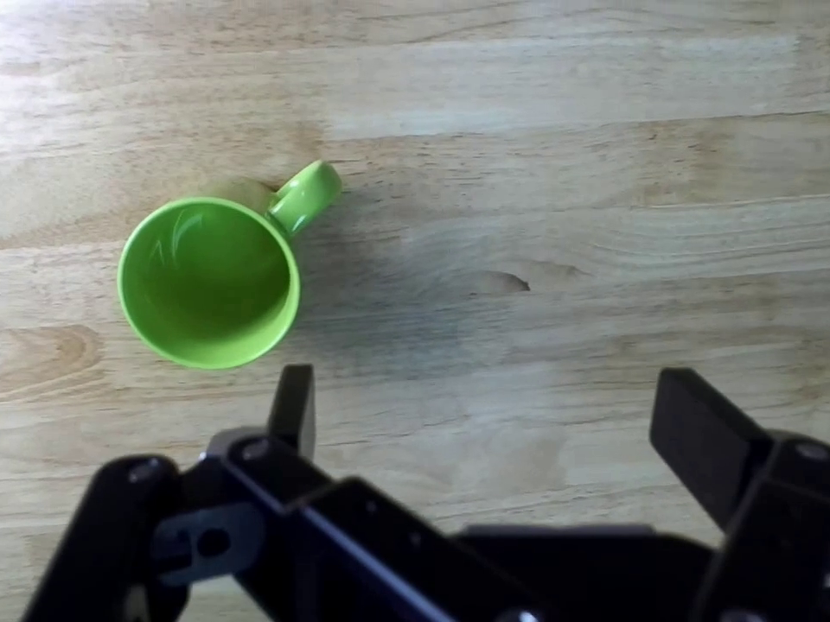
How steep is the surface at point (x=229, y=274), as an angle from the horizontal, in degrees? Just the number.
6
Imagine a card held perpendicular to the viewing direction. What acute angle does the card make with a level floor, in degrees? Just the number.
20
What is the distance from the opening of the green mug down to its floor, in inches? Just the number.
4
